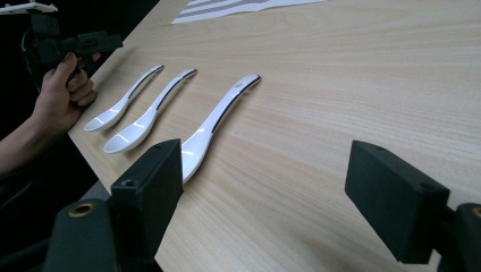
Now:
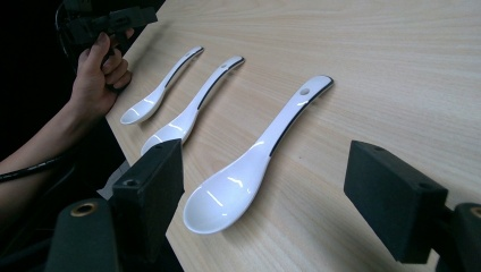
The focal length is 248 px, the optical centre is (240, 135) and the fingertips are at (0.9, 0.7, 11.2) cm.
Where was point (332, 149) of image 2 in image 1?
[259, 123]
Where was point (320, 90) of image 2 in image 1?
[249, 83]
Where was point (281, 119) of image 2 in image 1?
[220, 107]
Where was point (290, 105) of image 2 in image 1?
[227, 97]
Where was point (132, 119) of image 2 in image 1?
[95, 126]
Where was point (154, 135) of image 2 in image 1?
[117, 134]
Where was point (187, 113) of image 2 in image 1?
[148, 114]
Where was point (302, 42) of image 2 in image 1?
[240, 54]
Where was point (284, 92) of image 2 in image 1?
[225, 90]
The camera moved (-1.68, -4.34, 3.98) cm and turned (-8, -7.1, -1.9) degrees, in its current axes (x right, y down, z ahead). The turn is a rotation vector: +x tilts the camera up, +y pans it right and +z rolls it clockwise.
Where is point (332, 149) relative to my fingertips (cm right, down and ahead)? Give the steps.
In image 1: (259, 123)
Lens distortion: small
With the camera's turn undone = (259, 123) rotated by (8, 7.1, 1.9) degrees = (292, 88)
Shift in y = 88 - 149 = -61 px
Pixels from centre = 88 - 135 = -47 px
Depth = (focal length * move down - pixels from centre * move ahead) / shift = (248 * (-4.34) - (-47) * 3.98) / (-61) = (-1076.32 - (-187.06)) / (-61) = -889.26 / (-61) = 14.6 cm
Right of the camera = (x - centre x) * depth / focal length = (332 - 240) * 14.6 / 248 = 5.4 cm
Down from the camera = (y - centre y) * depth / focal length = (149 - 135) * 14.6 / 248 = 0.8 cm
From the fingertips = (right, down, depth) - fingertips = (5.4, 0.8, 14.6) - (0.9, 0.7, 11.2) = (4.5, 0.1, 3.4) cm
Between the fingers? no
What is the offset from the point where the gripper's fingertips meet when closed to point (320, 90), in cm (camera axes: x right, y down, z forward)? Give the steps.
In image 1: (249, 83)
Lens distortion: small
With the camera's turn undone = (249, 83) rotated by (8, 7.1, 1.9) degrees = (284, 45)
Shift in y = 45 - 90 = -45 px
Pixels from centre = 45 - 135 = -90 px
Depth = (focal length * move down - pixels from centre * move ahead) / shift = (248 * (-4.34) - (-90) * 3.98) / (-45) = (-1076.32 - (-358.2)) / (-45) = -718.12 / (-45) = 16.0 cm
Right of the camera = (x - centre x) * depth / focal length = (320 - 240) * 16.0 / 248 = 5.2 cm
Down from the camera = (y - centre y) * depth / focal length = (90 - 135) * 16.0 / 248 = -2.9 cm
From the fingertips = (right, down, depth) - fingertips = (5.2, -2.9, 16.0) - (0.9, 0.7, 11.2) = (4.3, -3.6, 4.8) cm
Between the fingers? no
